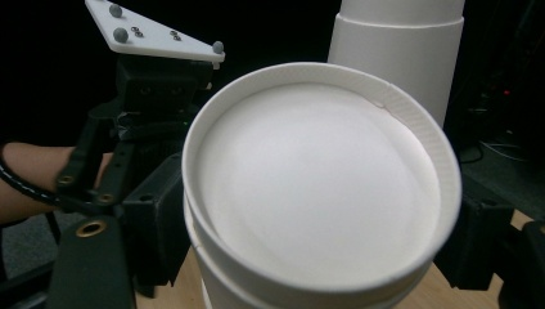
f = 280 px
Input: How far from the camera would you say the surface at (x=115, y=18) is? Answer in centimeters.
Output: 17.1cm
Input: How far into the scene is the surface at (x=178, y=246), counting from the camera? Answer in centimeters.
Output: 7.6cm
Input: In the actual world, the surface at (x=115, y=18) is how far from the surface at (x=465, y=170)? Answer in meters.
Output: 1.842m
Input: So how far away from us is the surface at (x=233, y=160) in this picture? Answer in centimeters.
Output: 7.3cm
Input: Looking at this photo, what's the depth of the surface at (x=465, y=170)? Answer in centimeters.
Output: 156.5cm
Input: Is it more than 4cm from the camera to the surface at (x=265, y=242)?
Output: yes
